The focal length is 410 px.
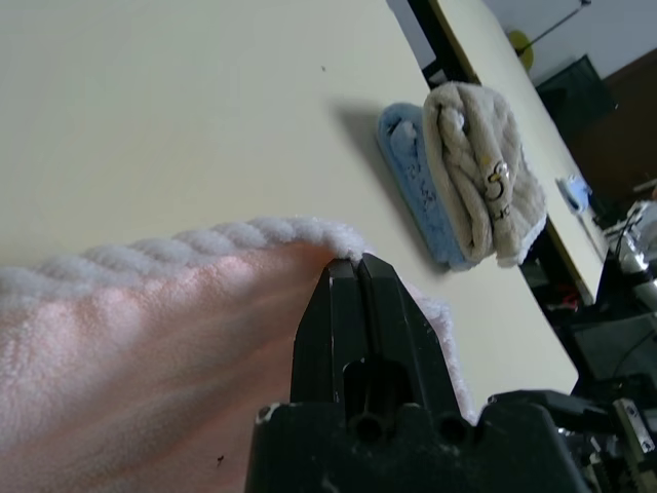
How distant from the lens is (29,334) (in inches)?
4.15

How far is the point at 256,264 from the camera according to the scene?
128 mm

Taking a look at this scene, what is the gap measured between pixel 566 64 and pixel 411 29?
117.9 cm

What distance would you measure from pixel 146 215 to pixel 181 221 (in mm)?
16

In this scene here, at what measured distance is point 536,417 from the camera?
0.06 m

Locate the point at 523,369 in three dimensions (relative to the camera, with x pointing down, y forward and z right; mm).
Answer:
(124, 415, 201)

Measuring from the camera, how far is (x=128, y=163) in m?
0.18

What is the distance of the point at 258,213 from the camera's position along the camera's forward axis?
0.23m

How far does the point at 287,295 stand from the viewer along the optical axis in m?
0.14

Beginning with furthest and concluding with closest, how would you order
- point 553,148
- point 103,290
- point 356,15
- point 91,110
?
point 553,148
point 356,15
point 91,110
point 103,290

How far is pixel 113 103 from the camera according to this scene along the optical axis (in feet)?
0.61

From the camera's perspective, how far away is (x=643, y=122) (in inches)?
73.05

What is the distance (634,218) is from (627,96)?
43.57 inches

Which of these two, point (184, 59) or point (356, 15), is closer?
point (184, 59)

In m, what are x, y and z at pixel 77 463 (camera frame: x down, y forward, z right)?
(0.060, 0.112, -0.069)

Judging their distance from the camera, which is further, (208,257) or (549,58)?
(549,58)

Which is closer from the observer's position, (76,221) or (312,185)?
(76,221)

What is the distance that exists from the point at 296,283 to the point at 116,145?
0.11 metres

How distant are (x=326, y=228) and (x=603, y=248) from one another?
134.1 cm

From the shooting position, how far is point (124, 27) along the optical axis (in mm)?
211

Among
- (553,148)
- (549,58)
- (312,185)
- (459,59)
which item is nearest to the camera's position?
(312,185)

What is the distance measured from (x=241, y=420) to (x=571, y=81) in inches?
93.32

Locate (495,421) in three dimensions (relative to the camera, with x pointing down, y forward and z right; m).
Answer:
(0.027, 0.063, 0.026)
